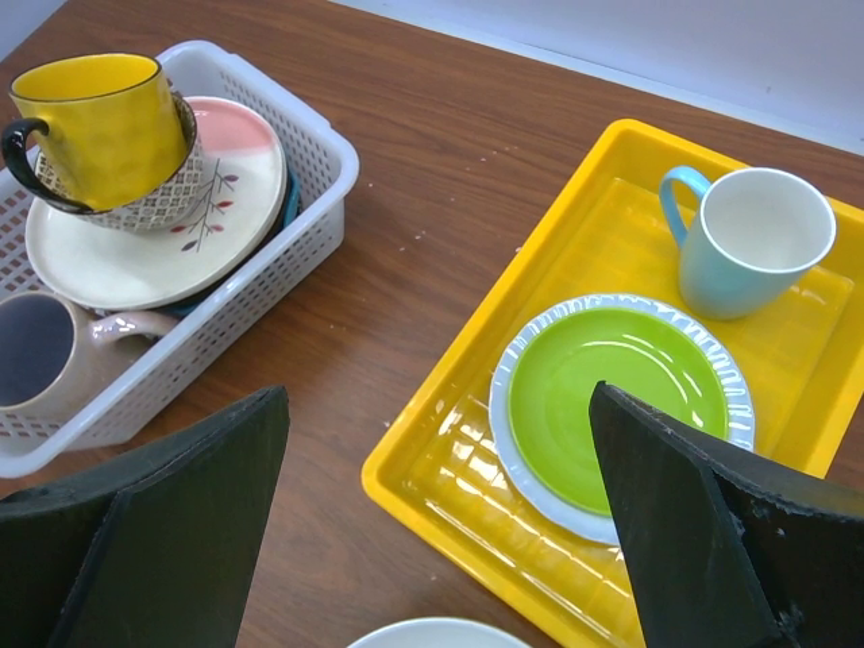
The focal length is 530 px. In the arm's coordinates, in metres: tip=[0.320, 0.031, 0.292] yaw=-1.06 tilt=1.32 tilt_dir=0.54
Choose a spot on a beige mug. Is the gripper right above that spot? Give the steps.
Beige mug: at (61, 354)
Spot straight below the gripper: (488, 512)
Error right in the image ≈ -0.283 m
Error up in the image ≈ 0.093 m
Image right, in the arm's axes = (cos(yaw), sin(yaw)) = (cos(-1.06), sin(-1.06)) = (0.489, -0.872)
Image up, in the arm's axes = (-sin(yaw), cos(yaw)) = (0.872, 0.489)
Move = error right * image right + error up * image up = -0.283 * (0.489, -0.872) + 0.093 * (0.872, 0.489) = (-0.057, 0.292) m
New position = tip + move = (0.320, 0.031) + (-0.057, 0.292) = (0.263, 0.323) m
Length of the move = sqrt((-0.057)^2 + 0.292^2) = 0.298 m
Lined up (within 0.02 m)? 0.298 >= 0.02, so no
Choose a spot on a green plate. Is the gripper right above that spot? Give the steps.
Green plate: at (623, 347)
Spot straight below the gripper: (488, 512)
Error right in the image ≈ 0.109 m
Error up in the image ≈ 0.114 m
Image right, in the arm's axes = (cos(yaw), sin(yaw)) = (cos(-1.06), sin(-1.06)) = (0.489, -0.872)
Image up, in the arm's axes = (-sin(yaw), cos(yaw)) = (0.872, 0.489)
Move = error right * image right + error up * image up = 0.109 * (0.489, -0.872) + 0.114 * (0.872, 0.489) = (0.153, -0.039) m
New position = tip + move = (0.320, 0.031) + (0.153, -0.039) = (0.473, -0.008) m
Length of the move = sqrt(0.153^2 + (-0.039)^2) = 0.158 m
Lined up (within 0.02 m)? 0.158 >= 0.02, so no
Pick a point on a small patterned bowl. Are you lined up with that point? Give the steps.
Small patterned bowl: at (169, 201)
Spot straight below the gripper: (488, 512)
Error right in the image ≈ -0.206 m
Error up in the image ≈ 0.190 m
Image right, in the arm's axes = (cos(yaw), sin(yaw)) = (cos(-1.06), sin(-1.06)) = (0.489, -0.872)
Image up, in the arm's axes = (-sin(yaw), cos(yaw)) = (0.872, 0.489)
Move = error right * image right + error up * image up = -0.206 * (0.489, -0.872) + 0.190 * (0.872, 0.489) = (0.065, 0.273) m
New position = tip + move = (0.320, 0.031) + (0.065, 0.273) = (0.385, 0.304) m
Length of the move = sqrt(0.065^2 + 0.273^2) = 0.281 m
Lined up (within 0.02 m)? 0.281 >= 0.02, so no
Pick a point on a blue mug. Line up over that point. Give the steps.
Blue mug: at (763, 226)
Spot straight below the gripper: (488, 512)
Error right in the image ≈ 0.210 m
Error up in the image ≈ 0.184 m
Image right, in the arm's axes = (cos(yaw), sin(yaw)) = (cos(-1.06), sin(-1.06)) = (0.489, -0.872)
Image up, in the arm's axes = (-sin(yaw), cos(yaw)) = (0.872, 0.489)
Move = error right * image right + error up * image up = 0.210 * (0.489, -0.872) + 0.184 * (0.872, 0.489) = (0.263, -0.093) m
New position = tip + move = (0.320, 0.031) + (0.263, -0.093) = (0.583, -0.062) m
Length of the move = sqrt(0.263^2 + (-0.093)^2) = 0.279 m
Already lined up (within 0.02 m)? 0.279 >= 0.02, so no
